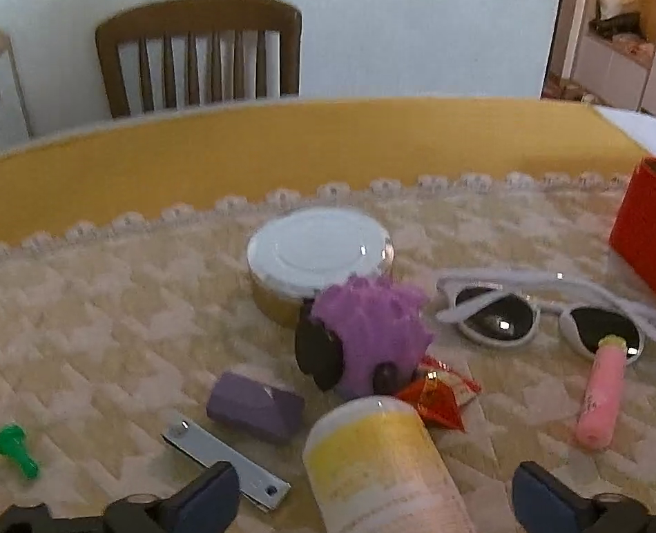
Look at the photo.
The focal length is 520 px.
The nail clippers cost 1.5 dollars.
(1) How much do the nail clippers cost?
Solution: 1.5 dollars
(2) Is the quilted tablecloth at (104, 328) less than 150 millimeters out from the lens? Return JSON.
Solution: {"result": false}
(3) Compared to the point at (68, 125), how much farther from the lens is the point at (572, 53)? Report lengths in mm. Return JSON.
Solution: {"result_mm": 1589}
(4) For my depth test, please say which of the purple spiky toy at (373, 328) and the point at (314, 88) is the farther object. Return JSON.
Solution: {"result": "point at (314, 88)"}
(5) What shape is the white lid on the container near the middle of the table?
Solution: Round
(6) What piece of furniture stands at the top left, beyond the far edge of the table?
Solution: It is a wooden chair with a slatted back.
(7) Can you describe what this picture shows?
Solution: A robot gripper's view of a table with a patterned cloth, holding a purple spiky toy, white sunglasses, a lidded tin, a white and yellow bottle and other small items, with a wooden chair behind.
